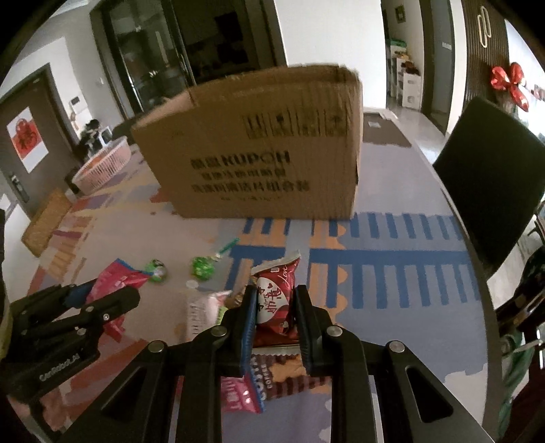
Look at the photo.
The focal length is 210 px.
How far apart are the dark red snack packet at (276, 300) and the white packet at (201, 314) in real space, point to point?
[A] 8.8cm [B] 5.6cm [C] 13.7cm
Answer: [A] 8.8cm
Check whether the surface at (174, 127) lies at a greater depth than the dark red snack packet at (276, 300).
[A] Yes [B] No
Answer: [A] Yes
What distance is the white packet at (201, 314) from the camera at?
[A] 1.5cm [B] 3.3cm [C] 7.2cm [D] 15.8cm
Answer: [D] 15.8cm
Now find how far the surface at (364, 298) is from the brown coffee biscuit pack at (276, 378).
[A] 10.3cm [B] 5.9cm [C] 1.9cm [D] 3.3cm
Answer: [A] 10.3cm
